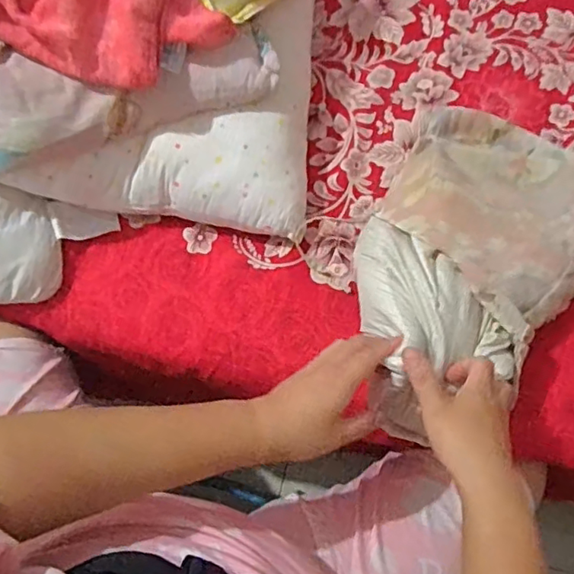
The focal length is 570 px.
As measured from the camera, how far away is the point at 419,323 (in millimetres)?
526

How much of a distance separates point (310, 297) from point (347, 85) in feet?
0.957

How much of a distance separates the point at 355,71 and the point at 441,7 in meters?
0.160

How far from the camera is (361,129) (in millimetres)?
728

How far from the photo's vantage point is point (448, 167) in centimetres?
60.1

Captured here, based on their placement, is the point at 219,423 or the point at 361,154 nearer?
the point at 219,423

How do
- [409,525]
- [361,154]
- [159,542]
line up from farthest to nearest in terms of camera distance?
[361,154] > [409,525] > [159,542]

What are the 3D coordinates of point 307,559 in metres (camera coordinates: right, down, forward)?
(0.019, 0.250, 0.514)

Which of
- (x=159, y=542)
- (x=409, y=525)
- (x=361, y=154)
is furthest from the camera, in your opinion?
(x=361, y=154)

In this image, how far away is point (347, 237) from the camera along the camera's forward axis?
689 mm

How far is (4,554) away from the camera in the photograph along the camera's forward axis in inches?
12.57

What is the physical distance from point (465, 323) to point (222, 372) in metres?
0.269

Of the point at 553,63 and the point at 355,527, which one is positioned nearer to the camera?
the point at 355,527

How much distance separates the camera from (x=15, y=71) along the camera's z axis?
1.826 feet

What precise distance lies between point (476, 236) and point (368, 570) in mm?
343

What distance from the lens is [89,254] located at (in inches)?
26.58

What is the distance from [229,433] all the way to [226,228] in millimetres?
318

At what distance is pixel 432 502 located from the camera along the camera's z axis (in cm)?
57.0

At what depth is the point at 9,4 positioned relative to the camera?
1.728 ft

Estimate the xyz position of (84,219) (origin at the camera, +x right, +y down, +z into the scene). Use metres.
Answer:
(-0.240, -0.079, 0.671)

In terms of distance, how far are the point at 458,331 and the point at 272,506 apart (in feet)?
0.884

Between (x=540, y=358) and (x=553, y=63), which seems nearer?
(x=540, y=358)

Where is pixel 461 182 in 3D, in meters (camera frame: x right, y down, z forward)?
(0.184, -0.110, 0.605)
